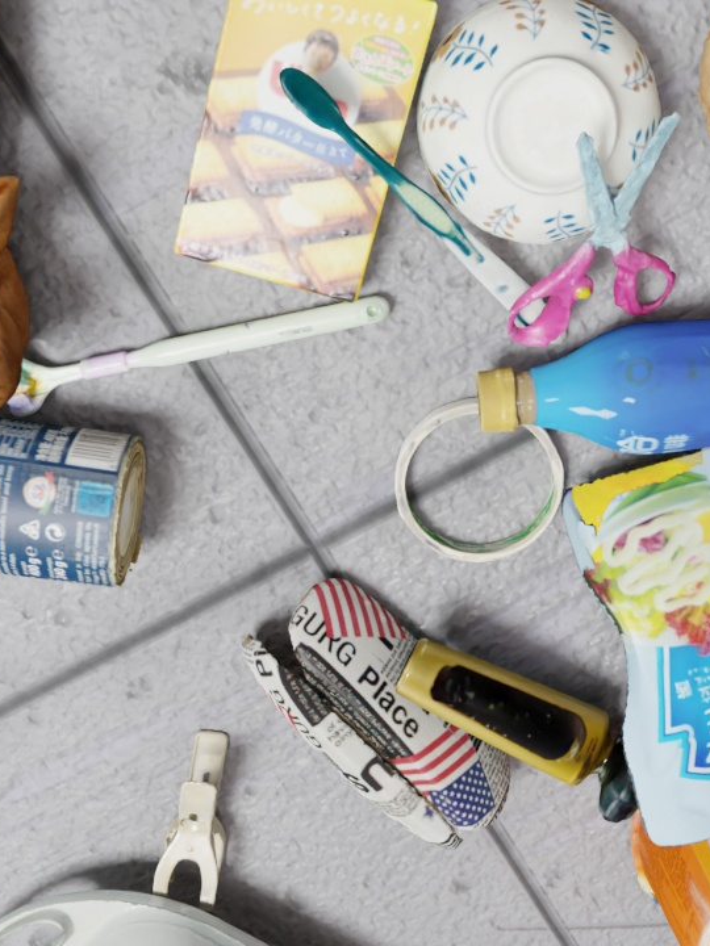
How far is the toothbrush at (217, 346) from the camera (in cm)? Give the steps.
Opposite edges: (13, 394), (383, 296)
Real size across the line of sight ≈ 18.5 cm
Size in pixels = √((383 − 13)² + (394 − 296)²) = 383 px
Focal length ≈ 1210 px
Depth = focal length × real size / size in pixels = 1210 × 18.5 / 383 = 58.4 cm
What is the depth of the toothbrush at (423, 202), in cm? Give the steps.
Opposite edges: (284, 68), (535, 319)
Real size across the line of sight ≈ 16.2 cm
Size in pixels = √((535 − 284)² + (319 − 68)²) = 355 px
Depth = focal length × real size / size in pixels = 1210 × 16.2 / 355 = 55.2 cm
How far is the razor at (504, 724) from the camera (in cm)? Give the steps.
Opposite edges: (404, 661), (637, 803)
Real size across the line of sight ≈ 14.2 cm
Size in pixels = √((637 − 404)² + (803 − 661)²) = 273 px
Depth = focal length × real size / size in pixels = 1210 × 14.2 / 273 = 62.9 cm
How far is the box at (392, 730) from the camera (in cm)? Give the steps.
Opposite edges: (305, 594), (490, 826)
Real size across the line of sight ≈ 15.7 cm
Size in pixels = √((490 − 305)² + (826 − 594)²) = 297 px
Depth = focal length × real size / size in pixels = 1210 × 15.7 / 297 = 64.0 cm
